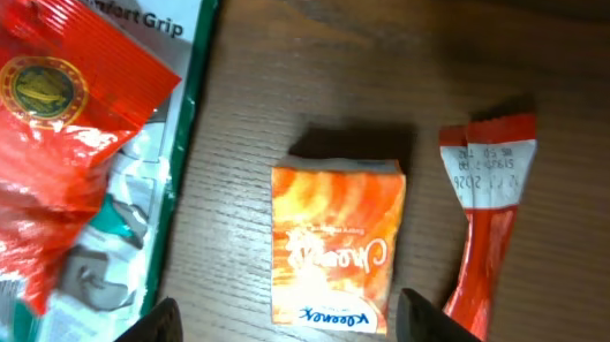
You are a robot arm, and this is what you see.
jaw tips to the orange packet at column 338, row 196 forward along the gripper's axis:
5.7 cm.
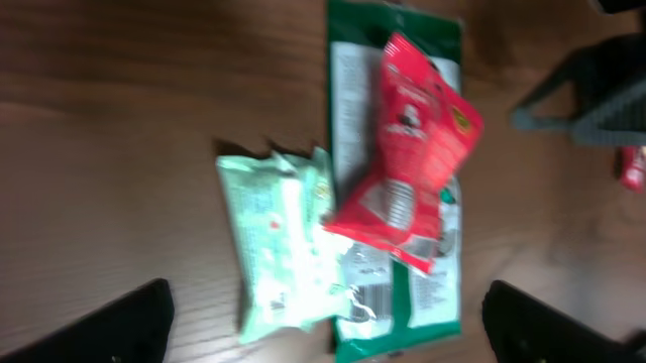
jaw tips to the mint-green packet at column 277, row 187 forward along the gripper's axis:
12.6 cm.
